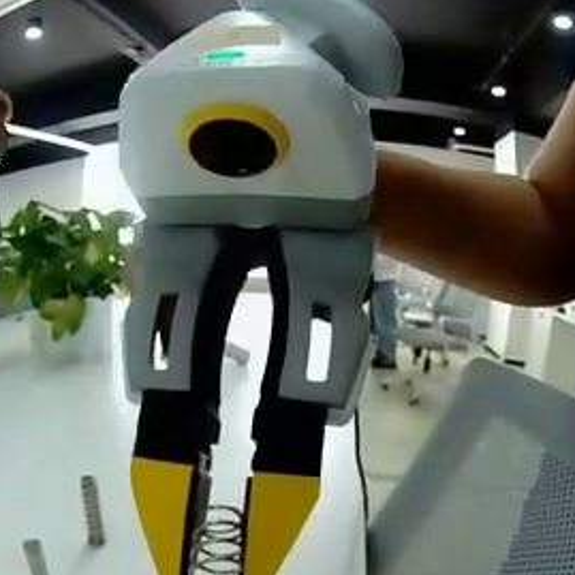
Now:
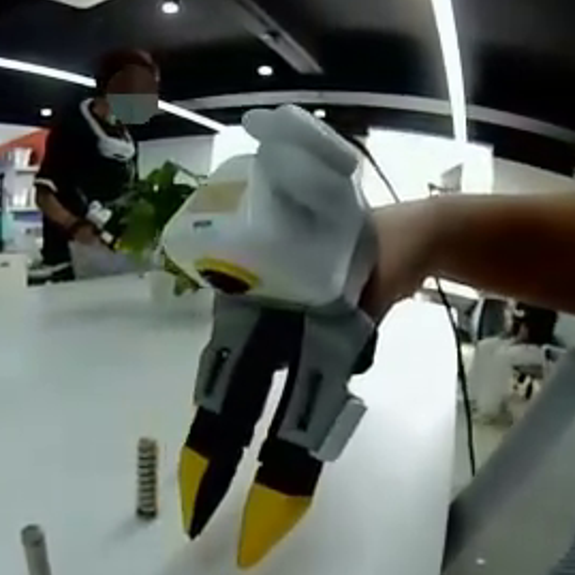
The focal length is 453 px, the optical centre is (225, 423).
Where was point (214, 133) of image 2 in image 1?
[84, 155]
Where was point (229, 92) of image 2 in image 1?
[97, 112]
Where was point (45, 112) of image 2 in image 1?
out of view
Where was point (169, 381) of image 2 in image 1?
[61, 434]
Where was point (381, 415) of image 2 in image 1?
hidden
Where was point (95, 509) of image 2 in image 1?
out of view
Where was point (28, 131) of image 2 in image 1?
out of view
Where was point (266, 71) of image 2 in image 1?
hidden
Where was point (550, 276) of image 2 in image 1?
moved
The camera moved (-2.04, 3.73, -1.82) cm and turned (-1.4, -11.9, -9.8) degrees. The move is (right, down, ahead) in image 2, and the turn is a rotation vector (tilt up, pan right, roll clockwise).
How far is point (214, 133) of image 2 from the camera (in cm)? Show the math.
Same point in image 1: (84, 155)
Lens distortion: too large to triangulate
Depth: about 506.8 cm
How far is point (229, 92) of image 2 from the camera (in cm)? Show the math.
Same point in image 1: (97, 112)
Lens distortion: too large to triangulate
Depth: about 437.9 cm
